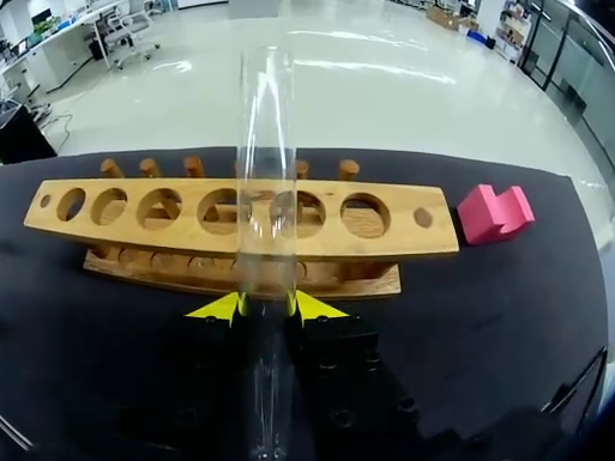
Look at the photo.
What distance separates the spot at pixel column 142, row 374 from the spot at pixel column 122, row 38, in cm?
Close to 299.2 cm.
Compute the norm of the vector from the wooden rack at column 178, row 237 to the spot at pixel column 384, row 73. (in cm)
Looks like 241.7 cm.
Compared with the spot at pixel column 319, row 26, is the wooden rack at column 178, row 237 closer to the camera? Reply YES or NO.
YES.
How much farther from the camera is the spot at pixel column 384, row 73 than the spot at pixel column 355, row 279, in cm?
The spot at pixel column 384, row 73 is farther by 173.8 cm.
